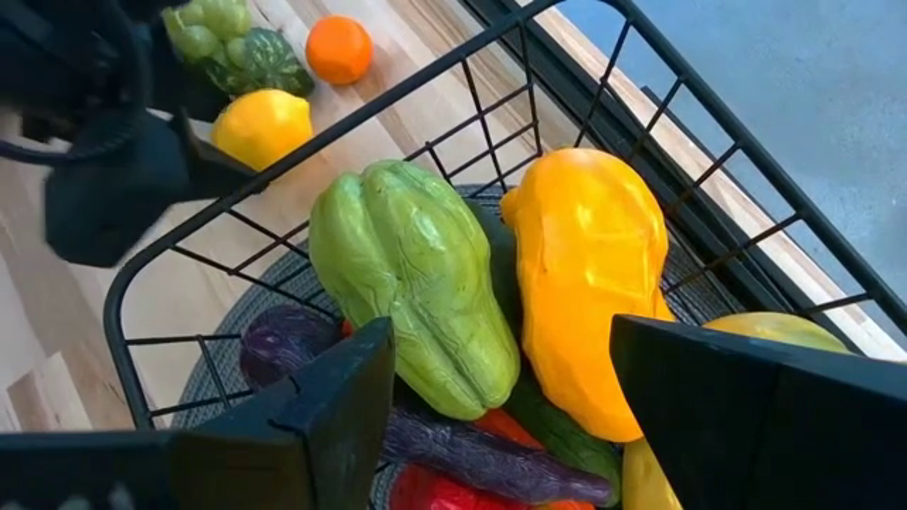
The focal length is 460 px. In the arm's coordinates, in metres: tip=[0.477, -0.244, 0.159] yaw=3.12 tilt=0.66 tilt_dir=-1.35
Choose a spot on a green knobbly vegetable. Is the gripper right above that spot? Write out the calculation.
Green knobbly vegetable: pixel (413, 285)
Spot straight below the gripper: (523, 353)
Gap right in the picture ≈ -0.034 m
Gap up in the picture ≈ 0.020 m
Picture right, in the arm's axes = (cos(yaw), sin(yaw)) = (cos(3.12), sin(3.12)) = (-1.000, 0.022)
Picture up, in the arm's axes = (-sin(yaw), cos(yaw)) = (-0.022, -1.000)
Move = gap right · picture right + gap up · picture up = -0.034 · (-1.000, 0.022) + 0.020 · (-0.022, -1.000) = (0.034, -0.021) m
Goal = tip + move = (0.477, -0.244) + (0.034, -0.021) = (0.511, -0.265) m
Distance to move = √(0.034² + (-0.021)²) = 0.040 m
Lined up (within 0.02 m)? 0.040 ≥ 0.02, so no
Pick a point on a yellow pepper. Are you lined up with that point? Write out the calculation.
Yellow pepper: pixel (588, 285)
Spot straight below the gripper: (523, 353)
Gap right in the picture ≈ 0.025 m
Gap up in the picture ≈ 0.023 m
Picture right, in the arm's axes = (cos(yaw), sin(yaw)) = (cos(3.12), sin(3.12)) = (-1.000, 0.022)
Picture up, in the arm's axes = (-sin(yaw), cos(yaw)) = (-0.022, -1.000)
Move = gap right · picture right + gap up · picture up = 0.025 · (-1.000, 0.022) + 0.023 · (-0.022, -1.000) = (-0.026, -0.022) m
Goal = tip + move = (0.477, -0.244) + (-0.026, -0.022) = (0.451, -0.266) m
Distance to move = √((-0.026)² + (-0.022)²) = 0.034 m
Lined up (within 0.02 m)? 0.034 ≥ 0.02, so no
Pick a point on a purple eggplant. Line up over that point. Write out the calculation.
Purple eggplant: pixel (285, 347)
Spot straight below the gripper: (523, 353)
Gap right in the picture ≈ -0.094 m
Gap up in the picture ≈ 0.003 m
Picture right, in the arm's axes = (cos(yaw), sin(yaw)) = (cos(3.12), sin(3.12)) = (-1.000, 0.022)
Picture up, in the arm's axes = (-sin(yaw), cos(yaw)) = (-0.022, -1.000)
Move = gap right · picture right + gap up · picture up = -0.094 · (-1.000, 0.022) + 0.003 · (-0.022, -1.000) = (0.094, -0.005) m
Goal = tip + move = (0.477, -0.244) + (0.094, -0.005) = (0.571, -0.249) m
Distance to move = √(0.094² + (-0.005)²) = 0.094 m
Lined up already (within 0.02 m)? 0.094 ≥ 0.02, so no
